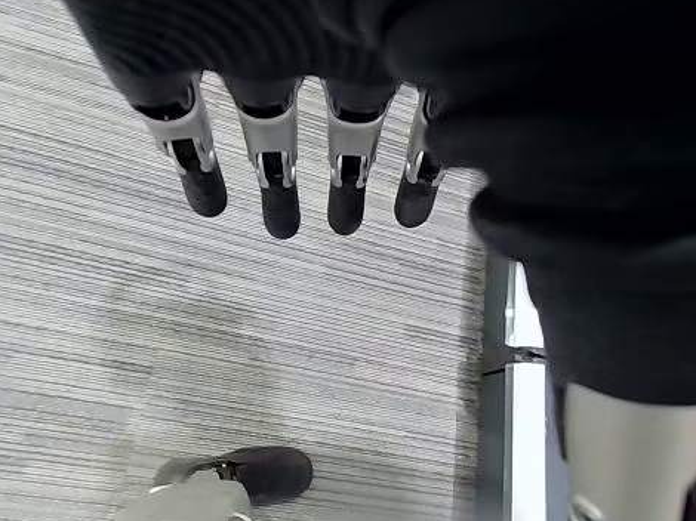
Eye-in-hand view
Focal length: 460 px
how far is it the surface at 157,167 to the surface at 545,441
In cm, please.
Around 55.9 centimeters, point to point.
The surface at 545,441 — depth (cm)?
It's 48.2 centimeters away.
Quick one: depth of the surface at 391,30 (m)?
Estimated at 0.060 meters.
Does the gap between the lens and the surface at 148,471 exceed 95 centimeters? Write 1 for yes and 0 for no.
0
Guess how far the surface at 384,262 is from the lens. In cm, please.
65.6 centimeters.
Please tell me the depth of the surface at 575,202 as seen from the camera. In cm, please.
5.6 centimeters from the camera.
